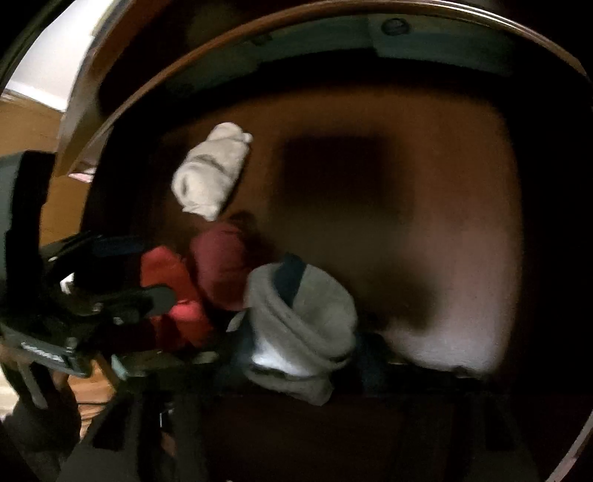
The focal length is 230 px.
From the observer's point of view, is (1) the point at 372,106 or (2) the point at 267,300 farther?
(1) the point at 372,106

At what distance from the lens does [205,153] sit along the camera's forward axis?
16.2cm

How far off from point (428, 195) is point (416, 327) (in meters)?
0.083

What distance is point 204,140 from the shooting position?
0.685ft

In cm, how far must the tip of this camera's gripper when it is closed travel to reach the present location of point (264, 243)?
6.2

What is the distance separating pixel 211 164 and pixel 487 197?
0.650 feet

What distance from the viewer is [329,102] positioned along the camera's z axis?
159 millimetres

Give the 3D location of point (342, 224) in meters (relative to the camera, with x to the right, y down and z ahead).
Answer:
(0.027, -0.019, 0.145)

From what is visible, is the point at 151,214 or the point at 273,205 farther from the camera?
the point at 151,214

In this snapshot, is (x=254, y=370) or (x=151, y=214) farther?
(x=151, y=214)

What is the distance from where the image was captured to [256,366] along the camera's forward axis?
0.098 metres

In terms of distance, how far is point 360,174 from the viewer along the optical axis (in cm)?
14.4

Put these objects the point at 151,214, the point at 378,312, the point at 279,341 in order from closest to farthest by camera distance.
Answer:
the point at 279,341, the point at 378,312, the point at 151,214

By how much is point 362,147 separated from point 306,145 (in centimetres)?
4.3

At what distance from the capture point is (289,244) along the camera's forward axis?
0.157 metres

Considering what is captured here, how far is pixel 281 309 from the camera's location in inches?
3.79

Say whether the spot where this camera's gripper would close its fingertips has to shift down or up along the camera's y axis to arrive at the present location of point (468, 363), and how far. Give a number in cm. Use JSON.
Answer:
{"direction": "down", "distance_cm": 3.4}

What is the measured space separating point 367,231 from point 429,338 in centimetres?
7.8

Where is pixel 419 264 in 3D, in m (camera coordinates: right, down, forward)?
(0.072, 0.007, 0.125)

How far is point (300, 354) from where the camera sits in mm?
90

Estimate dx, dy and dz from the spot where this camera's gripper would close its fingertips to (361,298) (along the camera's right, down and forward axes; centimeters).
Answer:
(3.6, -0.9, 0.6)

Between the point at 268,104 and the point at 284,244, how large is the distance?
0.138 metres

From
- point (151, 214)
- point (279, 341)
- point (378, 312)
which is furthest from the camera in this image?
point (151, 214)

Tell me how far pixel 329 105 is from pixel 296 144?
46 mm

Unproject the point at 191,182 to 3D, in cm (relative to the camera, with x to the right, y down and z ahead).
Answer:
(-8.2, -5.4, 15.2)

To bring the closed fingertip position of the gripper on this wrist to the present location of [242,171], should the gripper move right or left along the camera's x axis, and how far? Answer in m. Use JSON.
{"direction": "left", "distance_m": 0.050}

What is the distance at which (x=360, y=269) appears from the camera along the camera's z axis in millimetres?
138
